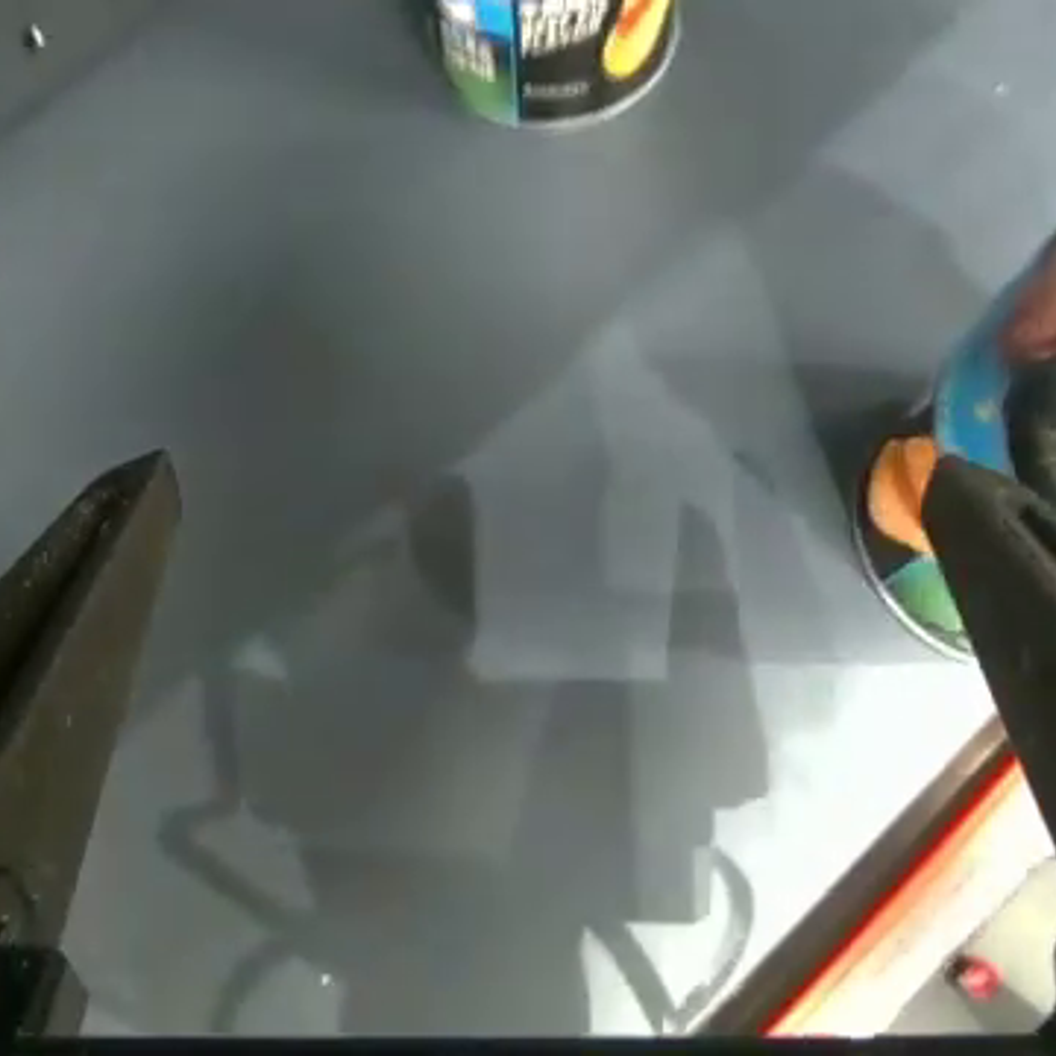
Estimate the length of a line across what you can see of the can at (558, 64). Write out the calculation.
True span ≈ 5.6 cm
Endpoints: (444, 64), (667, 64)
Apparent span = 667 − 444 = 223 px
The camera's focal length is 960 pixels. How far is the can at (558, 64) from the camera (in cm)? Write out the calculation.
Distance from the camera = focal length × true span / apparent span = 960 × 5.6 / 223 = 24.1 cm
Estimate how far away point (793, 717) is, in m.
0.198
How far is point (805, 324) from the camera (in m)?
0.222
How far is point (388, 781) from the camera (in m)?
0.201
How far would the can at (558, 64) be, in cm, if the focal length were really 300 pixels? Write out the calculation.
Distance from the camera = focal length × true span / apparent span = 300 × 5.6 / 223 = 7.5 cm
